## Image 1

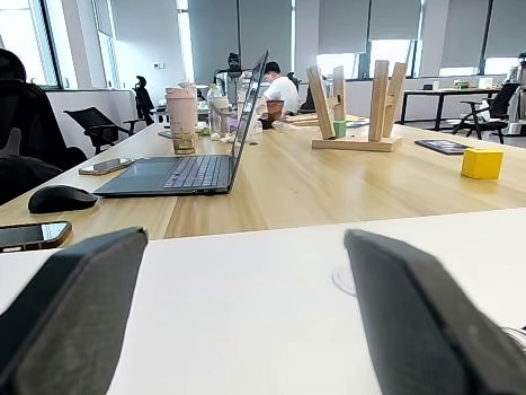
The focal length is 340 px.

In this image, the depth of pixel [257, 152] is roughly 83.9 centimeters.
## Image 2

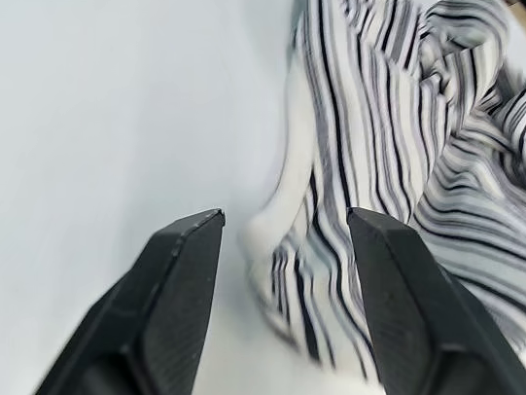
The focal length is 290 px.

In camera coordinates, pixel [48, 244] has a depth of 10.9 centimeters.
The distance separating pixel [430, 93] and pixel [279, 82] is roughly 12.1 centimeters.
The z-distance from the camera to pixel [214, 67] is 17.2 centimeters.
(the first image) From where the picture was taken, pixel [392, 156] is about 75.9 centimeters away.
